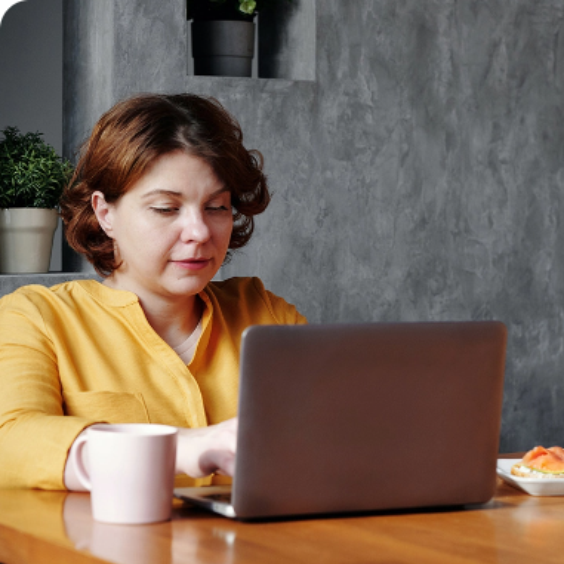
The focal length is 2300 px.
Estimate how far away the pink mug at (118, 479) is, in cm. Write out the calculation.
Edge pixels: (74, 471), (175, 471)
Real size ≈ 11.9 cm
Size in pixels = 175 − 74 = 101 px
Depth = focal length × real size ÷ size in pixels = 2300 × 11.9 ÷ 101 = 271.0 cm
